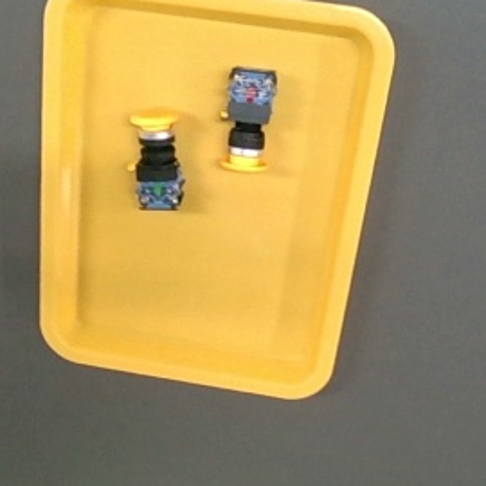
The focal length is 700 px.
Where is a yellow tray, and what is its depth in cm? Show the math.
Position in the image: (220, 292)
Edge pixels: (44, 167), (363, 207)
Apparent size = √((363 - 44)² + (207 - 167)²) = 321 px
Real size ≈ 26.1 cm
Depth = focal length × real size / apparent size = 700 × 26.1 / 321 = 56.9 cm
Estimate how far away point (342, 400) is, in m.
0.648
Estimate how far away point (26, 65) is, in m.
0.575
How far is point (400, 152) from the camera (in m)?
0.557
